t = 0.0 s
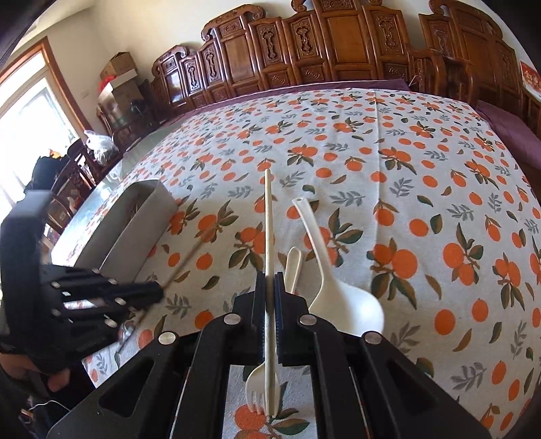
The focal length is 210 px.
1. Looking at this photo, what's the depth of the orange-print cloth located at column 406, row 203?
0.184 m.
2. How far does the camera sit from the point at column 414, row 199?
0.183 m.
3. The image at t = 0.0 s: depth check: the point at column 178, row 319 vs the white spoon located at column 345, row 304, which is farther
The point at column 178, row 319.
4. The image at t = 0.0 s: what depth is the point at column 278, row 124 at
0.391 m.
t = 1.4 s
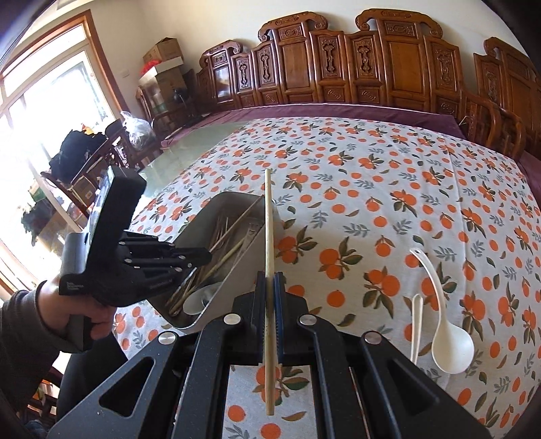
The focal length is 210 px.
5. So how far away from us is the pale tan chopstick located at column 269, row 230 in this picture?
0.152 m.
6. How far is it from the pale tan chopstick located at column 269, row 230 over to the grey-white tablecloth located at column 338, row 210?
0.199 m.
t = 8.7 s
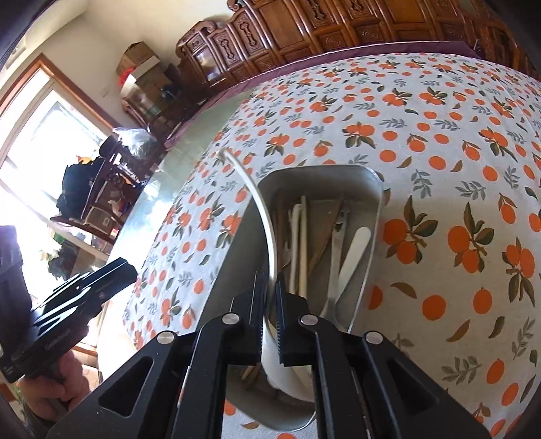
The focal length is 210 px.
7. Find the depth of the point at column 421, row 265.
0.137 m.
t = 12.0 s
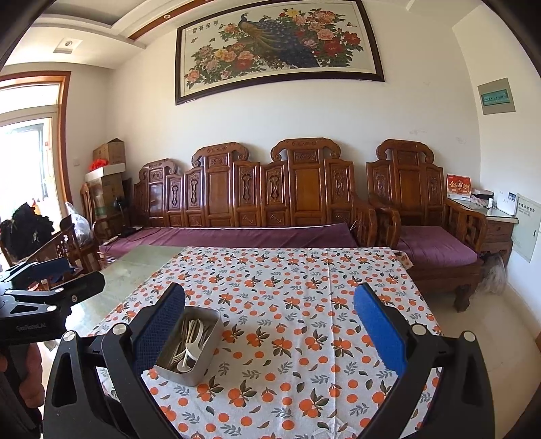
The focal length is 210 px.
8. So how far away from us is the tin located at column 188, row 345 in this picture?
0.381 m.
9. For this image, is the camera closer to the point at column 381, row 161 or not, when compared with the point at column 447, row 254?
No.
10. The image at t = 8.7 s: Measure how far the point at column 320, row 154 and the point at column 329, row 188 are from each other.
0.094 m.
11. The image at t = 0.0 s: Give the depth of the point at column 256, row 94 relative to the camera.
1.090 m.
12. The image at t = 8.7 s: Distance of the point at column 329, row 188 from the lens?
0.194 m.
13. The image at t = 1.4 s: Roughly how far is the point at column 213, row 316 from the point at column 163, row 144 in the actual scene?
1.689 m.
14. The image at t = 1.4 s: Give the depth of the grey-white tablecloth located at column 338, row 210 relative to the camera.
0.315 m.
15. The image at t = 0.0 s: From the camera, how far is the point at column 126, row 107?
1.375 m.
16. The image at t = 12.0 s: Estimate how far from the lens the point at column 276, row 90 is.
1.377 m.
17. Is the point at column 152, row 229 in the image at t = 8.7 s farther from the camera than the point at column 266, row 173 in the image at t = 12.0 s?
No.
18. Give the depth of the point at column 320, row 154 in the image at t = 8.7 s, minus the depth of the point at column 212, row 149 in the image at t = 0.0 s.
-0.144 m.
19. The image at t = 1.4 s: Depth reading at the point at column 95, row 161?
1.129 m.
